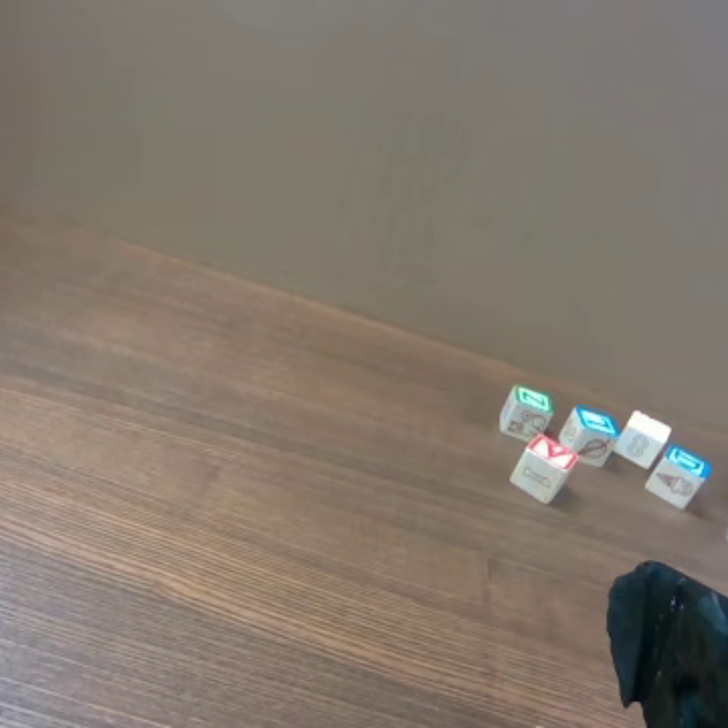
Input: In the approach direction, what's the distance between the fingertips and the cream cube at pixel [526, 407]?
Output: 36.1 cm
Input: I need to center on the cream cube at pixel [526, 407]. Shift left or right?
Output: right
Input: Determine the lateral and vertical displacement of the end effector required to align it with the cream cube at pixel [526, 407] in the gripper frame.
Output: right by 16.2 cm / down by 17.4 cm
